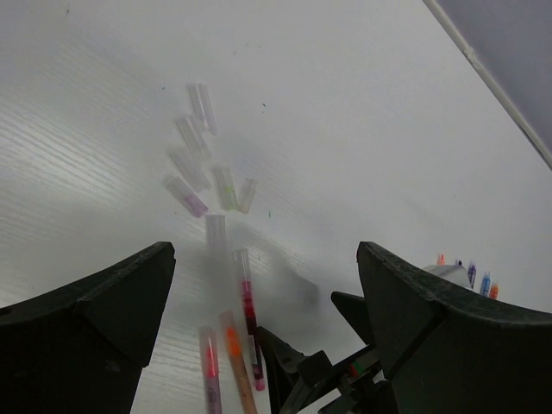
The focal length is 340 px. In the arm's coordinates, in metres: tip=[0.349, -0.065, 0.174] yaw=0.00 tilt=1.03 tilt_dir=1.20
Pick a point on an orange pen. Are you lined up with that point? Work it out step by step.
Orange pen: pixel (234, 358)
Going straight down, the gripper lands at: (176, 237)
Gap right in the picture ≈ 0.054 m
Gap up in the picture ≈ -0.116 m
Picture right, in the arm's axes = (cos(yaw), sin(yaw)) = (cos(0.00), sin(0.00)) = (1.000, 0.000)
Picture up, in the arm's axes = (-sin(yaw), cos(yaw)) = (0.000, 1.000)
Move = gap right × picture right + gap up × picture up = 0.054 × (1.000, 0.000) + (-0.116) × (0.000, 1.000) = (0.054, -0.116) m
New position = tip + move = (0.349, -0.065) + (0.054, -0.116) = (0.403, -0.181) m
Length of the move = √(0.054² + (-0.116)²) = 0.128 m
Lined up (within 0.02 m)? 0.128 ≥ 0.02, so no
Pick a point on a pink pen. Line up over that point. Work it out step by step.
Pink pen: pixel (209, 371)
Going straight down, the gripper lands at: (176, 237)
Gap right in the picture ≈ 0.029 m
Gap up in the picture ≈ -0.122 m
Picture right, in the arm's axes = (cos(yaw), sin(yaw)) = (cos(0.00), sin(0.00)) = (1.000, 0.000)
Picture up, in the arm's axes = (-sin(yaw), cos(yaw)) = (0.000, 1.000)
Move = gap right × picture right + gap up × picture up = 0.029 × (1.000, 0.000) + (-0.122) × (0.000, 1.000) = (0.029, -0.122) m
New position = tip + move = (0.349, -0.065) + (0.029, -0.122) = (0.378, -0.187) m
Length of the move = √(0.029² + (-0.122)²) = 0.125 m
Lined up before the move (within 0.02 m)? 0.125 ≥ 0.02, so no
